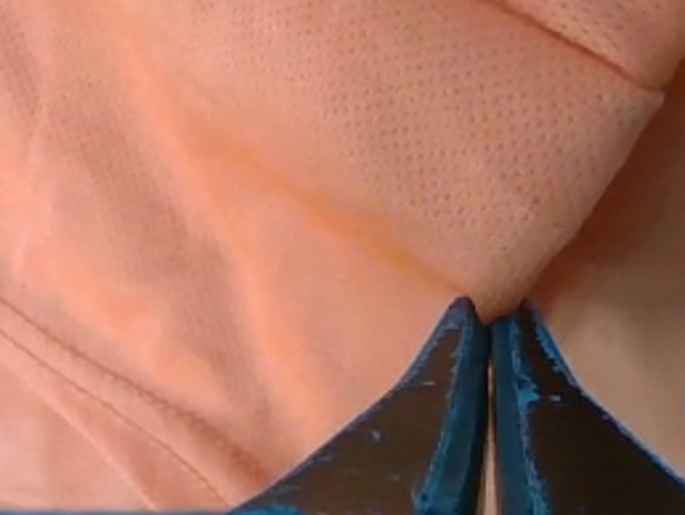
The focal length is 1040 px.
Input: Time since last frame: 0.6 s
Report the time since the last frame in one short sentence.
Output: The time since the last frame is 0.6 s.
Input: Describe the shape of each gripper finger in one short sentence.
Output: Each finger is roughly triangular, narrowing towards its tip.
Input: Range to the cloth located at (256, 62) (cm)?
Output: 15.1 centimetres
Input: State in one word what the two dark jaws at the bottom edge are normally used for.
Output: Gripping
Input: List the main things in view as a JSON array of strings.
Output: ["fabric", "gripper"]
